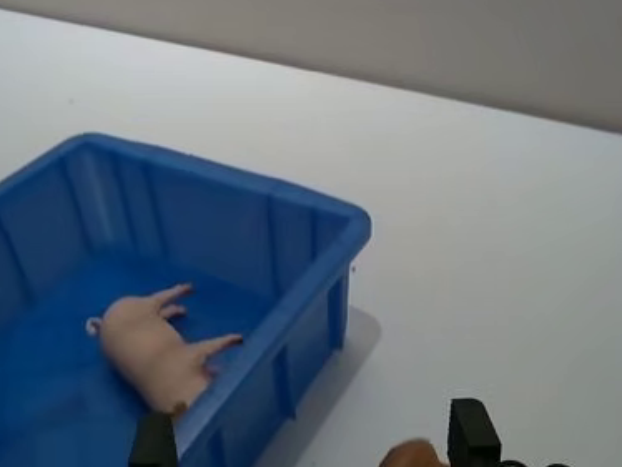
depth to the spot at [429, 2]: 511mm
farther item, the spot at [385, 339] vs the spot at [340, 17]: The spot at [340, 17]
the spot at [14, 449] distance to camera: 278mm
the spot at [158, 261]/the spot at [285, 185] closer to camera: The spot at [285, 185]
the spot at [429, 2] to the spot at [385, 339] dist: 298mm
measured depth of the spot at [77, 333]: 331mm
